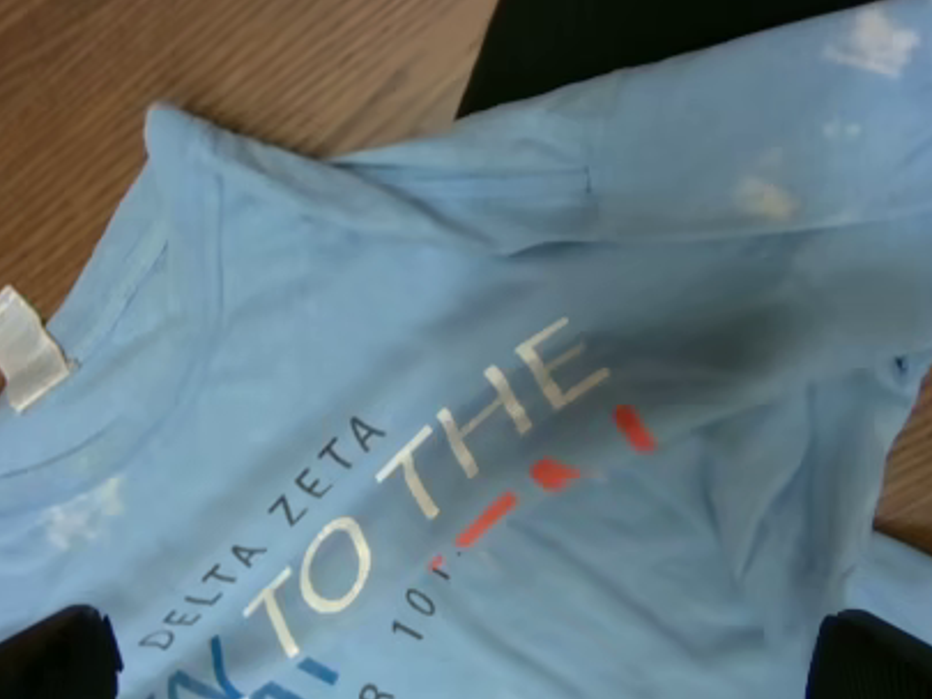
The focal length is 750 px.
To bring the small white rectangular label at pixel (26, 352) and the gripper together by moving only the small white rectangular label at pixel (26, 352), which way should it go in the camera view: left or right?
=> Right
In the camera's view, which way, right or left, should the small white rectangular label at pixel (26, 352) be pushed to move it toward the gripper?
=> Right
